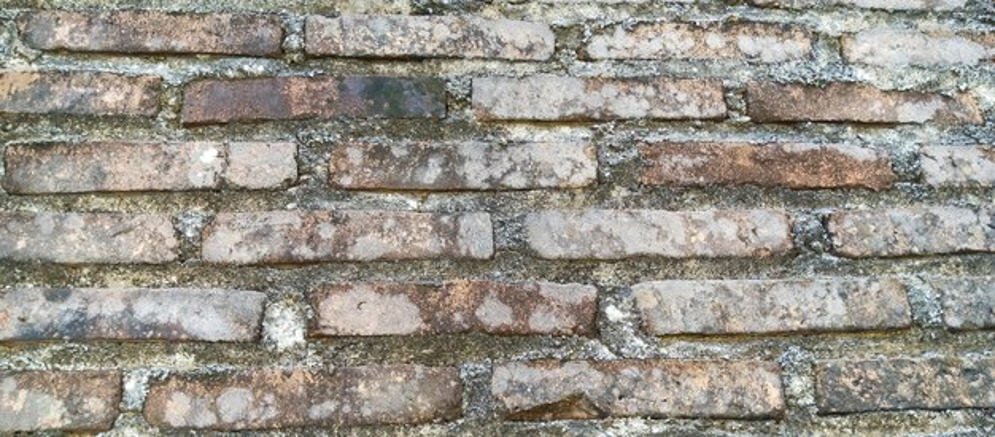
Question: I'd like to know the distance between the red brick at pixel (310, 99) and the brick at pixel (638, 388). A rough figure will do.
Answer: In the real scene, the red brick at pixel (310, 99) and the brick at pixel (638, 388) are separated by 34 centimeters, point to point.

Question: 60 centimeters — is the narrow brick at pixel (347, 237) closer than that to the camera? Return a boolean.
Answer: False

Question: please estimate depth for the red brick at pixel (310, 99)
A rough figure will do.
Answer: The z-distance from the camera to the red brick at pixel (310, 99) is 101 centimeters.

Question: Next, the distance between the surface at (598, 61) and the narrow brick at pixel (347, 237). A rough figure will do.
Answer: Taking depth into account, the surface at (598, 61) and the narrow brick at pixel (347, 237) are 25 centimeters apart.

